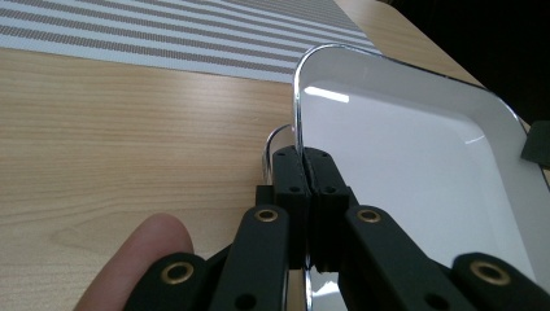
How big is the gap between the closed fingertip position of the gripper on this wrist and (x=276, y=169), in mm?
25

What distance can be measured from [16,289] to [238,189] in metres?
0.096

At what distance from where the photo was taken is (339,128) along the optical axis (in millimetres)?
170

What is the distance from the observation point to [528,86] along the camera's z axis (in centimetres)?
100.4

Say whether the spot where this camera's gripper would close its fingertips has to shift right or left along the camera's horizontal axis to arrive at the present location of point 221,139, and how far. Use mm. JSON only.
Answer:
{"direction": "left", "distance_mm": 44}

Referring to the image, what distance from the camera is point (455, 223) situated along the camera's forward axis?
0.528 ft

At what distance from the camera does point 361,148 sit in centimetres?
16.9

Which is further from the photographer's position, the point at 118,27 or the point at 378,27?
the point at 378,27

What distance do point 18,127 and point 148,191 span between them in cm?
7.3

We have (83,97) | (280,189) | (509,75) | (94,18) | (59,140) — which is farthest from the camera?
(509,75)

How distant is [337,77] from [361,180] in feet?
0.217

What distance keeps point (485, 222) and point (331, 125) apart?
4.26 inches

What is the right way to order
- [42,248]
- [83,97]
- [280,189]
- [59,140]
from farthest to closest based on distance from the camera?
1. [83,97]
2. [59,140]
3. [42,248]
4. [280,189]

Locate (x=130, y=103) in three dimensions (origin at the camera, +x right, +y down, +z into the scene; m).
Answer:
(-0.090, -0.033, 0.175)

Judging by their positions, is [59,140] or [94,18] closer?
[59,140]

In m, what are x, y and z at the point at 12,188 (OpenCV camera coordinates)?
(-0.114, 0.014, 0.121)

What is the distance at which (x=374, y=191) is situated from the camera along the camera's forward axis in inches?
6.25

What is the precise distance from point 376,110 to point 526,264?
0.395 feet

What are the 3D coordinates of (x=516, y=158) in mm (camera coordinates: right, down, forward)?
(149, 2, 172)

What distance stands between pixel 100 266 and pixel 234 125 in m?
0.111

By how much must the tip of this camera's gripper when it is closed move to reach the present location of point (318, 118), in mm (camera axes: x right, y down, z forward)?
(16, -30, 54)

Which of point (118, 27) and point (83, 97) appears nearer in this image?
point (83, 97)

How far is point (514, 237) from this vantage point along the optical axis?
0.536 feet

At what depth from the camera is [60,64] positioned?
0.178m

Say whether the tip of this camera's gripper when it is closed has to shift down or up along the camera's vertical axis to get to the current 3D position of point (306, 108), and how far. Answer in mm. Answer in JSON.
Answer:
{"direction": "up", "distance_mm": 36}

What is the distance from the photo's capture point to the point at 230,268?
2.12 inches

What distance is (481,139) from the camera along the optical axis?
0.191m
